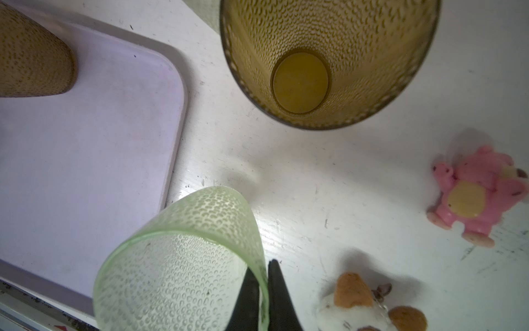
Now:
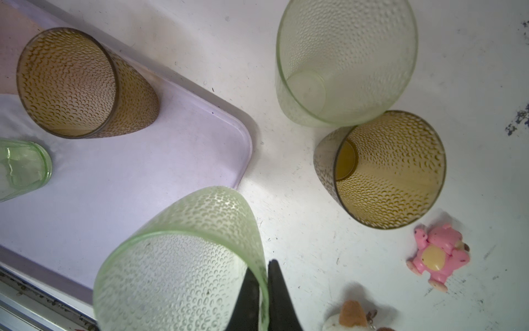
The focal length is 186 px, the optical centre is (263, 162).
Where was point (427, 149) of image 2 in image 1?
out of view
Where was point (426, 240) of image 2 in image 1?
[452, 176]
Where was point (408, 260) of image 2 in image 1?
[429, 210]
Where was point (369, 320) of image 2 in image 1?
[379, 298]
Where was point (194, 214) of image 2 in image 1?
on the gripper
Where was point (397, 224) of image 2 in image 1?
[358, 118]
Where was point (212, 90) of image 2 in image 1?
[131, 28]
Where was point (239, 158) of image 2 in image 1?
[177, 107]
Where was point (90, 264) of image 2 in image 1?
[49, 256]
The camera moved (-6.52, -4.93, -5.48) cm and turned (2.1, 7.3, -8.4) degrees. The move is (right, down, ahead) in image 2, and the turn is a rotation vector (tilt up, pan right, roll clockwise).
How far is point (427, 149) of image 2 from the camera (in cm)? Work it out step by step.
In image 1: out of view, so can't triangulate
Depth by eye ~ 13.2 cm
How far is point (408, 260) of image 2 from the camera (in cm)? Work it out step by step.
In image 1: (429, 210)
Lens distortion: small, but non-square pixels can throw off triangulation
Depth by eye ~ 23.4 cm
